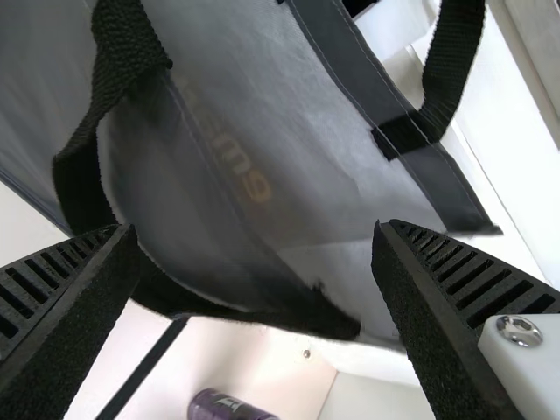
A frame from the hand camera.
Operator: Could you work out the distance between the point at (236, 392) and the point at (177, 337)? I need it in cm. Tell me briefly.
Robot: Around 13.0 centimeters, point to point.
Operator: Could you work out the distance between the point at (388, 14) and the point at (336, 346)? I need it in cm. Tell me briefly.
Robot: Around 51.3 centimeters, point to point.
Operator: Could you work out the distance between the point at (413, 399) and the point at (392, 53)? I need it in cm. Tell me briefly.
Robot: Around 50.4 centimeters, point to point.
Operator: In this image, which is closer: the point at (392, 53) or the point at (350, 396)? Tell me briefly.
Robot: That would be the point at (392, 53).
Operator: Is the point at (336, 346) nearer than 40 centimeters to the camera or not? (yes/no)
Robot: no
